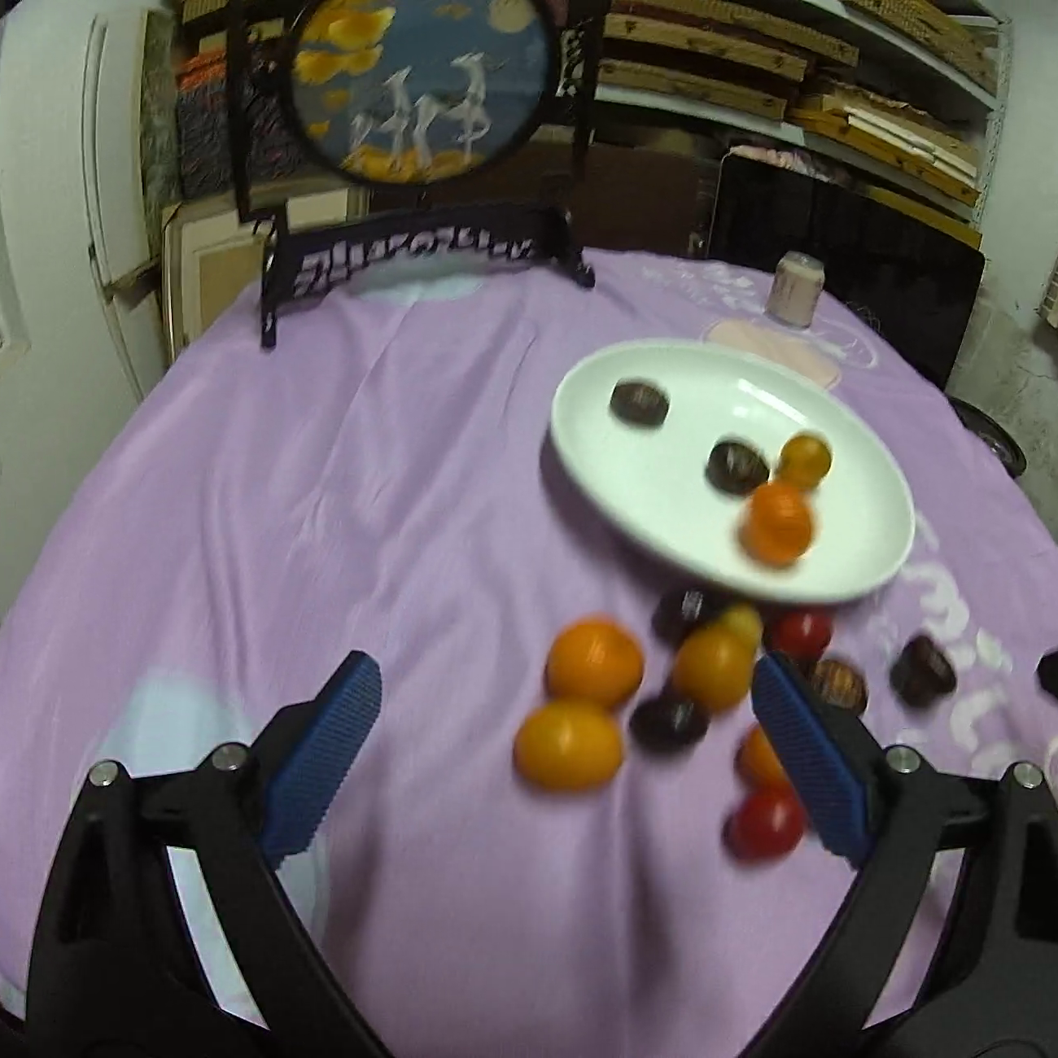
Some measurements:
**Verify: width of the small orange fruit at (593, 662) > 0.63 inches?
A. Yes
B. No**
A

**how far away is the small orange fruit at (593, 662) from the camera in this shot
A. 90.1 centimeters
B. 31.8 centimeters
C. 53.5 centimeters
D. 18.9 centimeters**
D

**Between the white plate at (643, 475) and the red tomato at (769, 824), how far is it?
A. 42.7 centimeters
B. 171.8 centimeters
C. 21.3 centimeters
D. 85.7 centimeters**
C

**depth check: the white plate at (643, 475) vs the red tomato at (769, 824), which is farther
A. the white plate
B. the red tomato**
A

